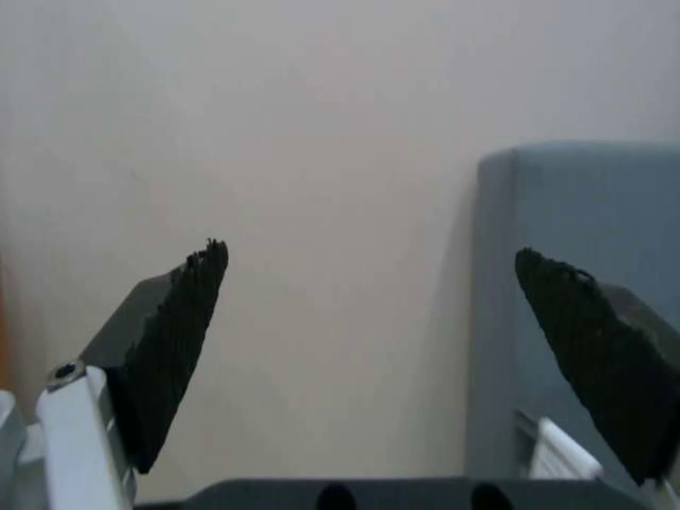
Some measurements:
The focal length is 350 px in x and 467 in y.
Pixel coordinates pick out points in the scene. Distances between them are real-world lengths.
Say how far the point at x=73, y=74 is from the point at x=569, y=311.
79.3cm
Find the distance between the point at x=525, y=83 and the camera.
68.8cm
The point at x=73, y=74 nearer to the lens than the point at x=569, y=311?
no
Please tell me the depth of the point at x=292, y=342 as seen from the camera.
68.5cm
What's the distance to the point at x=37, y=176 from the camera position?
61.7cm
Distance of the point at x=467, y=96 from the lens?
68.0cm
